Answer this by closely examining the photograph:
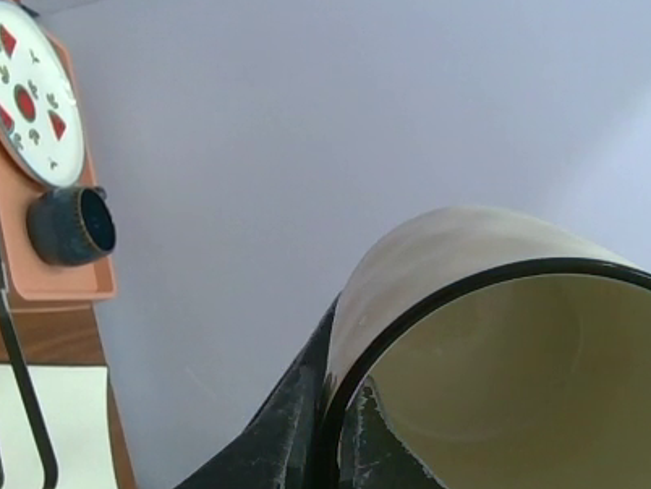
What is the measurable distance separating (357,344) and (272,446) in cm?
3.0

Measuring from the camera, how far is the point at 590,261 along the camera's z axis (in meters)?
0.11

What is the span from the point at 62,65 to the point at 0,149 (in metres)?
0.21

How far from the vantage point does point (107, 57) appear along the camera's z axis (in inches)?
35.24

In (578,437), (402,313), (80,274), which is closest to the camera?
(402,313)

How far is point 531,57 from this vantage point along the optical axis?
2.751ft

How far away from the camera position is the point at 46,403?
0.60 m

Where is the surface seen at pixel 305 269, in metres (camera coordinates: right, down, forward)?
(-0.026, 0.035, 0.858)

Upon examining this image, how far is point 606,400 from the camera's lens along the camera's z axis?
0.16 metres

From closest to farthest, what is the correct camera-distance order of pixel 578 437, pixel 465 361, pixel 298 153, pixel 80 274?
pixel 578 437, pixel 465 361, pixel 80 274, pixel 298 153

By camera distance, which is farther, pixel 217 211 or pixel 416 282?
pixel 217 211

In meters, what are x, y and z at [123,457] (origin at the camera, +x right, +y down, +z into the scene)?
(-0.254, 0.269, 0.800)

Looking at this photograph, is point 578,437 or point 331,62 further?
point 331,62

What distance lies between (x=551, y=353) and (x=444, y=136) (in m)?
0.69

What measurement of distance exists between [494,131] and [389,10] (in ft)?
0.71

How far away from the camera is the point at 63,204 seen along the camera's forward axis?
0.68 meters

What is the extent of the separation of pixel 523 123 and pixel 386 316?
78.3 cm

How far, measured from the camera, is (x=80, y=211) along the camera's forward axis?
2.208ft

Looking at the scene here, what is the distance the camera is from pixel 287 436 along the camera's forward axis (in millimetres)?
97

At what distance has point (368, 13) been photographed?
34.01 inches

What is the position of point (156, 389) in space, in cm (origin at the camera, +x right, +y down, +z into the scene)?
(-23.0, 19.9, 86.9)

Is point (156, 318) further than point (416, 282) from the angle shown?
Yes
